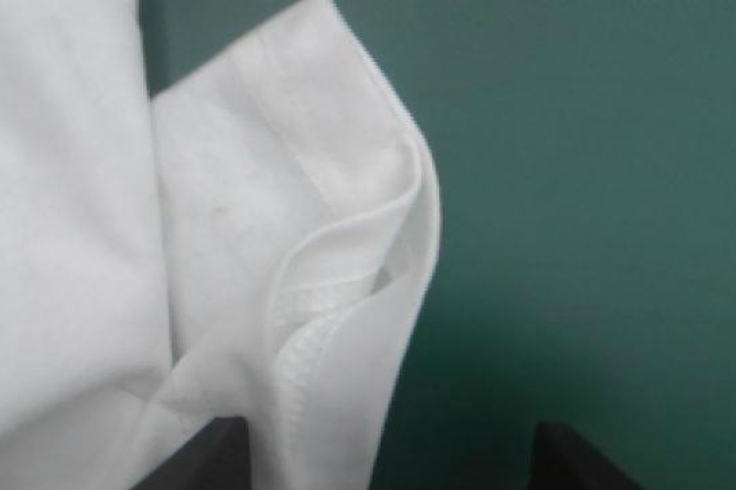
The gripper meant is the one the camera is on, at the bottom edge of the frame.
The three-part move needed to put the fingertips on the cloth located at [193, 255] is 3.6 cm to the left, 3.6 cm up and 1.4 cm forward.
